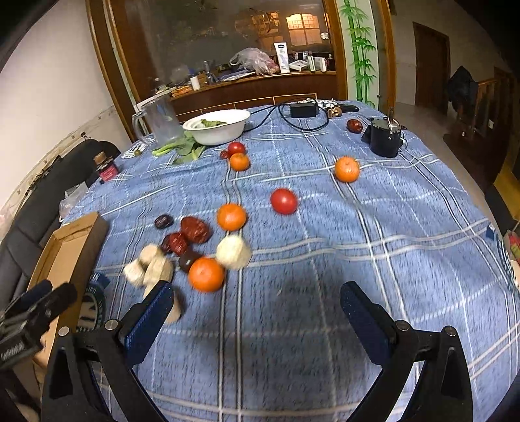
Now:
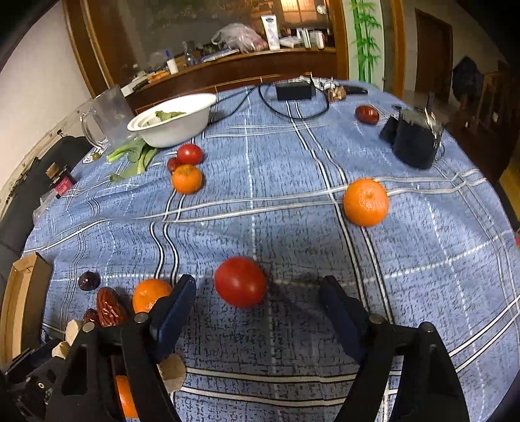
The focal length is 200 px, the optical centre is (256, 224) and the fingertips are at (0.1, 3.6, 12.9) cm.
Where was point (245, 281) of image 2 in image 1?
[288, 198]
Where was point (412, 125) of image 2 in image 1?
[378, 128]
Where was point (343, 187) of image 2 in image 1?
[334, 165]
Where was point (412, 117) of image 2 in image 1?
[379, 124]
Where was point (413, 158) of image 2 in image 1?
[382, 150]
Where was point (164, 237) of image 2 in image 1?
[233, 187]
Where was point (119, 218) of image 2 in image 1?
[188, 183]
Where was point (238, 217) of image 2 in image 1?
[276, 180]
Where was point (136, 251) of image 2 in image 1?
[206, 200]
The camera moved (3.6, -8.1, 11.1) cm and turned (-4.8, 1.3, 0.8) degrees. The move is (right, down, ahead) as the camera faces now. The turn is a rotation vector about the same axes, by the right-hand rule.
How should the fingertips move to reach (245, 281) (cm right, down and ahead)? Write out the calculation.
In image 1: (288, 198)
Lens distortion: small
Without the rotation = (288, 198) rotated by (4.8, -1.3, -0.8) degrees = (283, 180)
Shift in y = 180 - 281 = -101 px
Pixels from centre = 180 - 224 = -44 px
Depth = (focal length * move down - pixels from centre * move ahead) / shift = (200 * (-8.1) - (-44) * 11.1) / (-101) = (-1620 - (-488.4)) / (-101) = -1131.6 / (-101) = 11.2 cm
Right of the camera = (x - centre x) * depth / focal length = (245 - 256) * 11.2 / 200 = -0.6 cm
Down from the camera = (y - centre y) * depth / focal length = (281 - 224) * 11.2 / 200 = 3.2 cm
From the fingertips = (right, down, depth) - fingertips = (-0.6, 3.2, 11.2) - (0.1, 3.6, 12.9) = (-0.7, -0.4, -1.7) cm
Is that point where the fingertips would close? yes
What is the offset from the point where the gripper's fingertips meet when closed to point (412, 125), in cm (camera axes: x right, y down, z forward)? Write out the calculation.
In image 1: (378, 128)
Lens distortion: too large to triangulate
Depth ~ 13.6 cm
Right of the camera ~ 15.7 cm
Down from the camera ~ -10.0 cm
From the fingertips = (right, down, depth) - fingertips = (15.7, -10.0, 13.6) - (0.1, 3.6, 12.9) = (15.6, -13.6, 0.7) cm
Is that point where the fingertips would close? no
